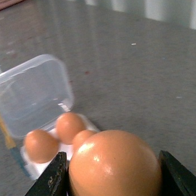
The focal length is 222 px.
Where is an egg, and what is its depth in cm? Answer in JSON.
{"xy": [114, 187], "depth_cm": 7.9}
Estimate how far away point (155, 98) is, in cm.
37.5
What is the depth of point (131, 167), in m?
0.08
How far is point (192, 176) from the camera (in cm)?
8.0
